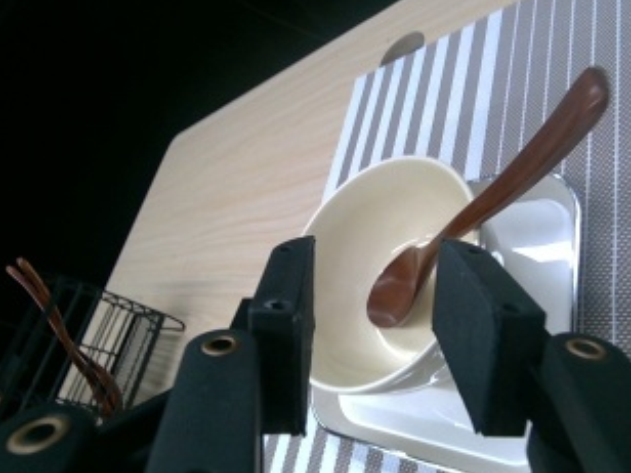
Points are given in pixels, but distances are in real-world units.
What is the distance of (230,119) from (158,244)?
208mm

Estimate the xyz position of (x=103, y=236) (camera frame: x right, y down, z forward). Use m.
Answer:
(-0.586, 0.000, 1.251)

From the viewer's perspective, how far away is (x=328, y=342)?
247 millimetres

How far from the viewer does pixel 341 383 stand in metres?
0.20

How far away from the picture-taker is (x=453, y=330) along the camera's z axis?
9.1 cm

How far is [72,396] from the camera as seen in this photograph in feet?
2.08

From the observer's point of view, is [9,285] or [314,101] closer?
[314,101]

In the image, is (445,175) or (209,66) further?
(209,66)

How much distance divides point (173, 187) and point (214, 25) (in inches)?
36.16

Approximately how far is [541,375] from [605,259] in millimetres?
164

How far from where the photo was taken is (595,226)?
0.21m

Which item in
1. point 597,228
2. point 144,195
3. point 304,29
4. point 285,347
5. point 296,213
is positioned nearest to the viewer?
point 285,347

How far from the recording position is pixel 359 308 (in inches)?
10.58

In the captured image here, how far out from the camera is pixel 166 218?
66.9cm

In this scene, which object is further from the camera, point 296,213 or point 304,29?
point 304,29

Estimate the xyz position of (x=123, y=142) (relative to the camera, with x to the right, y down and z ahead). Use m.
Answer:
(-0.540, -0.266, 1.274)

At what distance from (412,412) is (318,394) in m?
0.06

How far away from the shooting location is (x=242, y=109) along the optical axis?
0.64m

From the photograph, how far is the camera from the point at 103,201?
4.096ft

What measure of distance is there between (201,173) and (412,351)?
1.584ft

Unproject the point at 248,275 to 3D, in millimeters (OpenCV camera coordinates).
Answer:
(-63, 37, 426)

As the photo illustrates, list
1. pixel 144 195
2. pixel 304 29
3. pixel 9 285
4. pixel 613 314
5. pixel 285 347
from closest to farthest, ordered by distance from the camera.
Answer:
pixel 285 347 → pixel 613 314 → pixel 9 285 → pixel 144 195 → pixel 304 29

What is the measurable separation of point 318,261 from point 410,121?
155 mm
